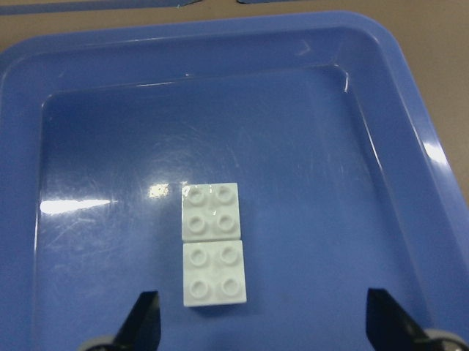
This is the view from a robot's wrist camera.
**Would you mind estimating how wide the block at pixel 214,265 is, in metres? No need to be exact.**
0.03 m

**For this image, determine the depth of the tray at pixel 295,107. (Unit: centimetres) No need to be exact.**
24 cm

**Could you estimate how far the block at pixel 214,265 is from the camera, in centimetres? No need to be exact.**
18 cm

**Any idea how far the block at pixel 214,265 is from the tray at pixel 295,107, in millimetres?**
125 mm

